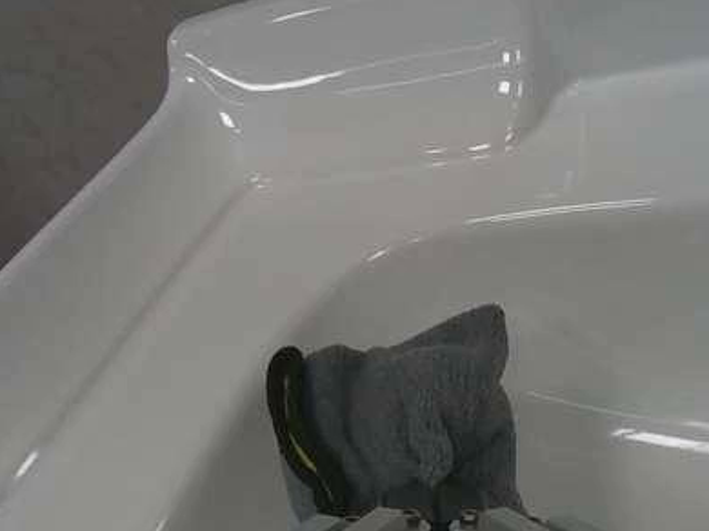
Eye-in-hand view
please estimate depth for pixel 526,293 ~12.1in.
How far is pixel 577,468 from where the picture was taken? ~12.3in.
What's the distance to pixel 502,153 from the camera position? ~13.3in.
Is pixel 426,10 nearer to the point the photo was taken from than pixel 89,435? No.
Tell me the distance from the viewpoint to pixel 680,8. ~12.4in.
